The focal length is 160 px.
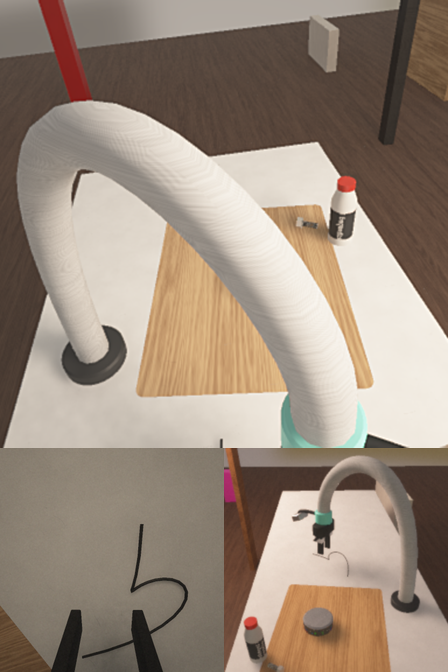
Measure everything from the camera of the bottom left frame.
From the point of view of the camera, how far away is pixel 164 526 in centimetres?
16.3

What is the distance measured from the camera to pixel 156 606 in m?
0.198

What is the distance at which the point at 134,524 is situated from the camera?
162mm

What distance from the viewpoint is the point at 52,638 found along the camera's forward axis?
8.46 inches

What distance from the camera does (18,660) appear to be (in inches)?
9.03

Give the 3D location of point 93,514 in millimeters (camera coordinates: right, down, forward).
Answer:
(-19, -46, 157)

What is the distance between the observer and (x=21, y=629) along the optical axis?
0.208m

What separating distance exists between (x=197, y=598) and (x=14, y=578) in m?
0.222

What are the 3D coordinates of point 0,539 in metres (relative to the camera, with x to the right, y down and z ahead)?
(-0.121, -0.023, 0.163)

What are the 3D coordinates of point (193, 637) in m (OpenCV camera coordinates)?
(0.110, 0.105, 0.217)

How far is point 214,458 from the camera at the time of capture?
0.143m

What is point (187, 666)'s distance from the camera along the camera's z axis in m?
0.237

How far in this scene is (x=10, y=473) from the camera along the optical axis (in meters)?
0.142
